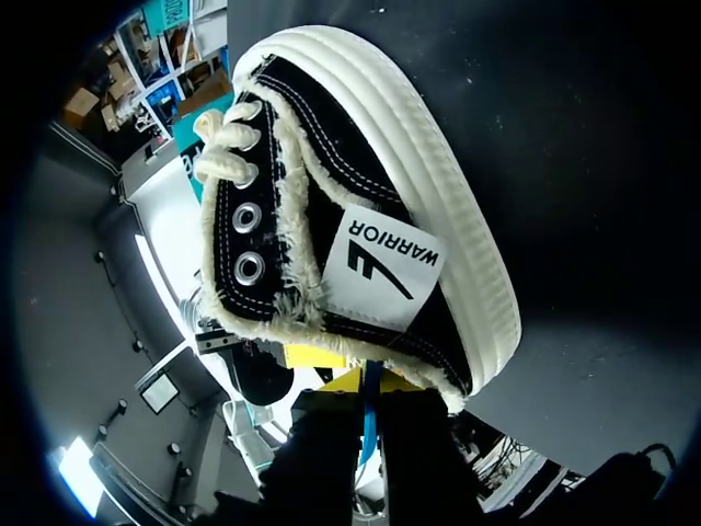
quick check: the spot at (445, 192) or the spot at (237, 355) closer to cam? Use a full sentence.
Between the spot at (445, 192) and the spot at (237, 355), the one more in the foreground is the spot at (445, 192).
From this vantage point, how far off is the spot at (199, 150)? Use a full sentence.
In camera coordinates, the spot at (199, 150) has a depth of 10.4 inches.
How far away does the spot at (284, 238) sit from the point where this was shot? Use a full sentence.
The estimated depth of the spot at (284, 238) from the camera is 3.0 inches.
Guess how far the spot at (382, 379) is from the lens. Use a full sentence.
The distance between the lens and the spot at (382, 379) is 3.5 inches.
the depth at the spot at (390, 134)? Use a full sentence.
From where the picture was taken, the spot at (390, 134) is about 2.7 inches away.
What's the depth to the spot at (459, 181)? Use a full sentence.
From the lens, the spot at (459, 181) is about 3.1 inches away.
